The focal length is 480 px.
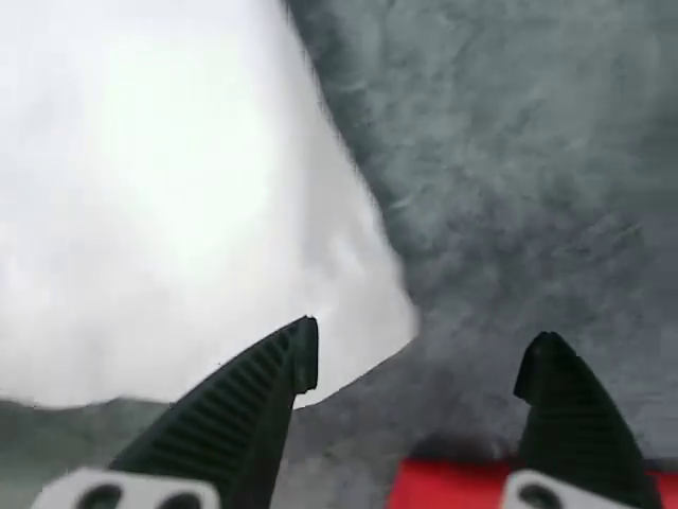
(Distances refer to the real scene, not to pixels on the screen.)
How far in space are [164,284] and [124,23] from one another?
87 millimetres

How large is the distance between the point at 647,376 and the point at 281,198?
0.172 metres

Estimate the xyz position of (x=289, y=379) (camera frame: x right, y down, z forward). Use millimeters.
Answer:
(-11, 31, 116)

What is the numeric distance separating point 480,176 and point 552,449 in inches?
4.03

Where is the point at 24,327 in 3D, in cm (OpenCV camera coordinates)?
(-12.0, 3.0, 18.8)

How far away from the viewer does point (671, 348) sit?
0.199 meters

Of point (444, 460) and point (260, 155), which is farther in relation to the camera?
point (444, 460)

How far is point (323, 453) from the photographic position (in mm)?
215

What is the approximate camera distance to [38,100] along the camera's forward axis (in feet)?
0.502

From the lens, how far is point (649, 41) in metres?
0.151

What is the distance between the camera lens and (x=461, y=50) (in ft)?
0.489

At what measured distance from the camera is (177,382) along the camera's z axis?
0.648ft

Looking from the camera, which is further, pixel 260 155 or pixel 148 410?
pixel 148 410

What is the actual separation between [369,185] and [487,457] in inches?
5.58

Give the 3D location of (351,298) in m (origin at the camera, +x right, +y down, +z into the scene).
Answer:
(0.007, 0.018, 0.182)

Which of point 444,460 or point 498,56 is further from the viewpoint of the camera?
point 444,460

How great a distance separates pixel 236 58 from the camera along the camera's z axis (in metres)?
0.148

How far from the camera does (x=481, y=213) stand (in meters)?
0.170

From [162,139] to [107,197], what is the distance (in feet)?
0.096

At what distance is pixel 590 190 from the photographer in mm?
169

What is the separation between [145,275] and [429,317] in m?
0.108
